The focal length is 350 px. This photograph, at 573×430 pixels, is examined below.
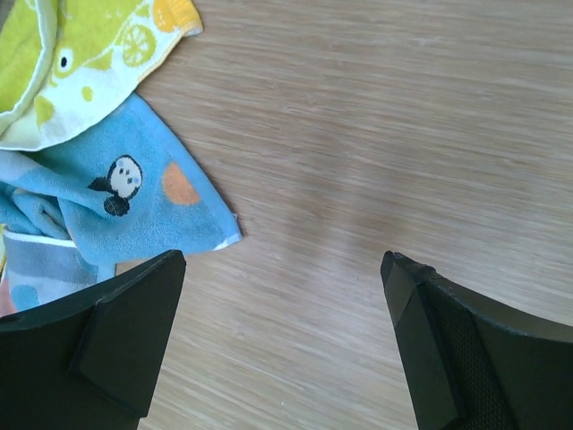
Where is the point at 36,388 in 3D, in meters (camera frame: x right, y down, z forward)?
(-0.047, 0.032, 0.065)

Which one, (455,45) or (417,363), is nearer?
(417,363)

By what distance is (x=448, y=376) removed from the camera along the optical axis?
0.089 metres

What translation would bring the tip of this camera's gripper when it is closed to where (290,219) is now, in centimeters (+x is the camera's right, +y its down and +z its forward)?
(0.5, -1.4, 12.2)

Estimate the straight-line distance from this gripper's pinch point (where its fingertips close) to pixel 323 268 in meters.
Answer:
0.121

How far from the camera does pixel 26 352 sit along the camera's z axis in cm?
6.1

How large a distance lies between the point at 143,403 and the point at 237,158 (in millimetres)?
202

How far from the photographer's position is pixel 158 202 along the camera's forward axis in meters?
0.283

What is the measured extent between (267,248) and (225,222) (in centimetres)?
3.9

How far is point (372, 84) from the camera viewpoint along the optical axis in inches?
9.74

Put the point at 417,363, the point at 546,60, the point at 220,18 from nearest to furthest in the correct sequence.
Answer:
the point at 417,363 < the point at 546,60 < the point at 220,18

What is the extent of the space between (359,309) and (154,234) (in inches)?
6.57

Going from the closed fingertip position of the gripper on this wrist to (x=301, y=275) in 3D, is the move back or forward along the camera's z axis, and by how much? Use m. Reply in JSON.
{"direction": "forward", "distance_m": 0.121}

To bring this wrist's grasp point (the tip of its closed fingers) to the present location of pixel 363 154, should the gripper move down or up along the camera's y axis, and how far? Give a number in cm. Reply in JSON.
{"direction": "up", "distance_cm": 6.1}

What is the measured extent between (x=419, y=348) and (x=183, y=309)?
24.0 cm

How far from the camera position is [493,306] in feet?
0.286

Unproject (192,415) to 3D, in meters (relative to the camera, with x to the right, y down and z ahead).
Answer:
(-0.084, 0.178, 0.309)

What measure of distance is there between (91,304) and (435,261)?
0.216m

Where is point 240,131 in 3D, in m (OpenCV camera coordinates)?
(-0.038, -0.067, 0.280)

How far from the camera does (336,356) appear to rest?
0.265 meters

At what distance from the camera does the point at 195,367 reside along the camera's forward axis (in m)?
0.305

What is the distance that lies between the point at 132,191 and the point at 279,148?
14.2cm

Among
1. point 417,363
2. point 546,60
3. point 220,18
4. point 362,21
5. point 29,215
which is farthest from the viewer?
point 29,215

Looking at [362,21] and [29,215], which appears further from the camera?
[29,215]

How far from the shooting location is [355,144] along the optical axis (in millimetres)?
253

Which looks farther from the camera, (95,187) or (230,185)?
(95,187)

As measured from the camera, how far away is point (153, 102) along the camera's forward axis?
1.001ft
